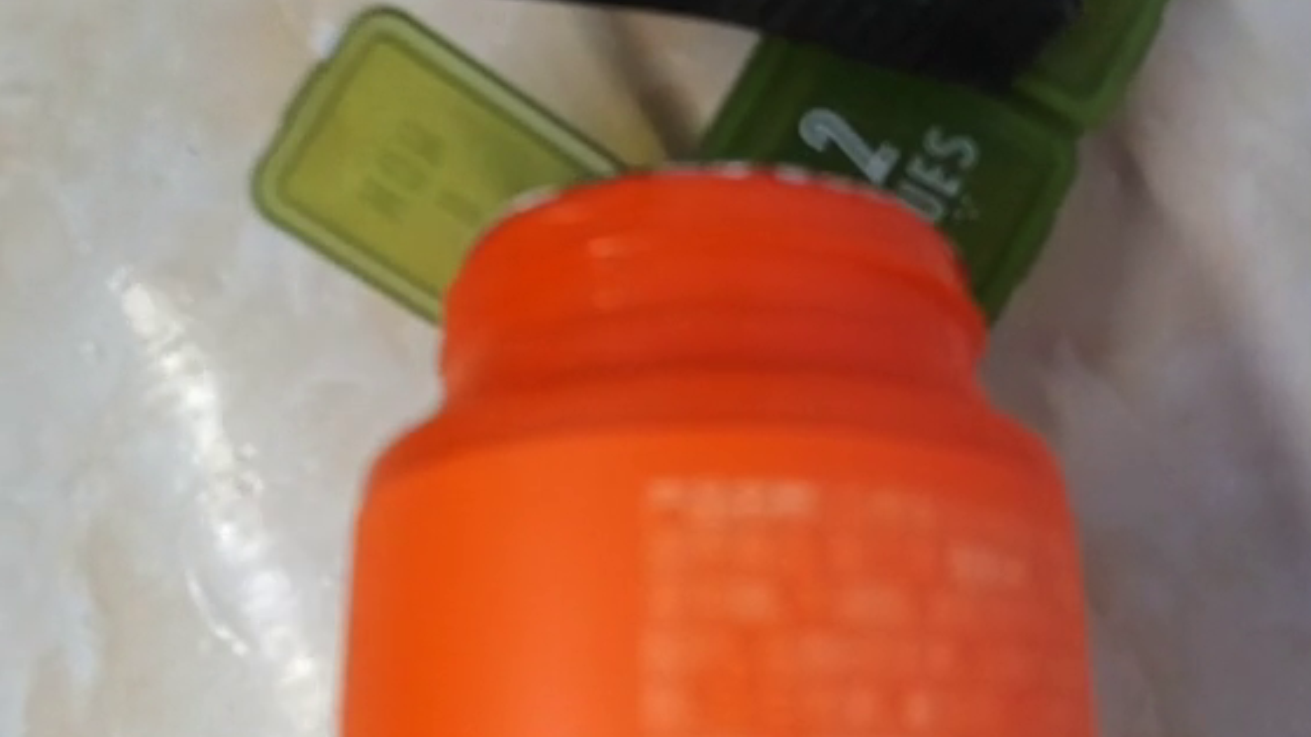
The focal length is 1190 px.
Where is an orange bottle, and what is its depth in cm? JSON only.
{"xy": [717, 602], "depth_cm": 5.8}
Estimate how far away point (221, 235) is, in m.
0.17
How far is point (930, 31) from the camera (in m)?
0.13
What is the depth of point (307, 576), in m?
0.16
